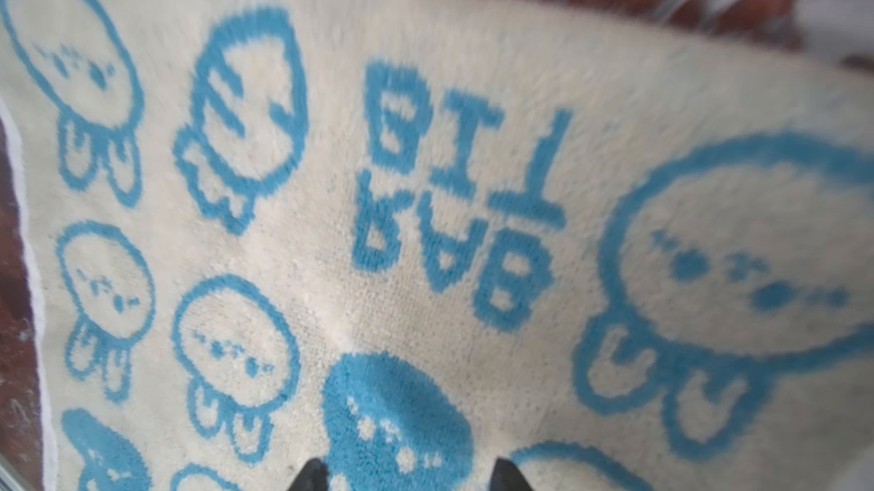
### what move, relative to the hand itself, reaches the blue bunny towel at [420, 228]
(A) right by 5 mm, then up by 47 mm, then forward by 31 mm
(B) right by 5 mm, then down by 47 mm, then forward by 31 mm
A

